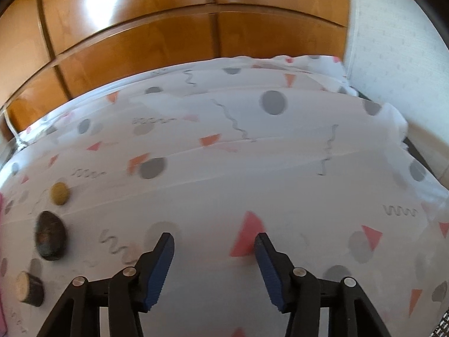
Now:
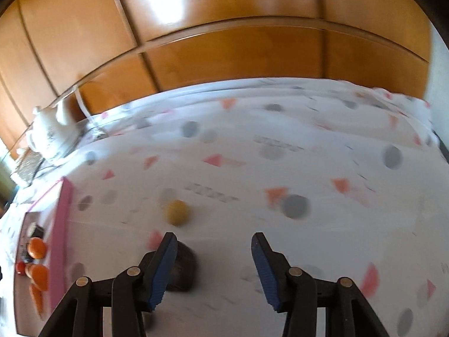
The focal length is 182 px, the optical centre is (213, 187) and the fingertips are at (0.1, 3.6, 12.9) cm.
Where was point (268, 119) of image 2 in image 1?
[145, 102]
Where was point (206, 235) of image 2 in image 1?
[77, 208]
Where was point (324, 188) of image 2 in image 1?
[187, 147]
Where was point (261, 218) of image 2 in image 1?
[120, 184]
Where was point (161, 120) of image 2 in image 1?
[64, 124]
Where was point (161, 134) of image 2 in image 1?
[63, 135]
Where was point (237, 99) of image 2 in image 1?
[122, 90]
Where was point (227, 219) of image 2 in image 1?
[94, 191]
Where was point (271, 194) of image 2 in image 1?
[133, 162]
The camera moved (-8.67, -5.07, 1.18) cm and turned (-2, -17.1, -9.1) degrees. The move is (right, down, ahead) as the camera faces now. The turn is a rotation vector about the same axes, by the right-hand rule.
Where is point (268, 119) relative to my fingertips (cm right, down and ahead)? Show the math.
Same point in image 1: (145, 102)
Lens distortion: too large to triangulate
Depth ≈ 25.0 cm
Right of the camera ≈ 8.2 cm
Down from the camera ≈ -10.1 cm
Offset = (right, down, depth) - fingertips = (8.2, -10.1, 25.0) - (0.1, 3.6, 12.9) = (8.1, -13.7, 12.1) cm
If I closed now, would that point be between the fingertips? no
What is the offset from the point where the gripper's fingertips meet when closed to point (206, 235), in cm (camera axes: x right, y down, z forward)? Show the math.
Same point in image 1: (77, 208)
Lens distortion: too large to triangulate
Depth ≈ 17.8 cm
Right of the camera = (x - centre x) · depth / focal length = (206 - 213) · 17.8 / 182 = -0.7 cm
Down from the camera = (y - centre y) · depth / focal length = (235 - 187) · 17.8 / 182 = 4.7 cm
Offset = (right, down, depth) - fingertips = (-0.7, 4.7, 17.8) - (0.1, 3.6, 12.9) = (-0.8, 1.1, 4.9) cm
If I closed now, would that point be between the fingertips? no
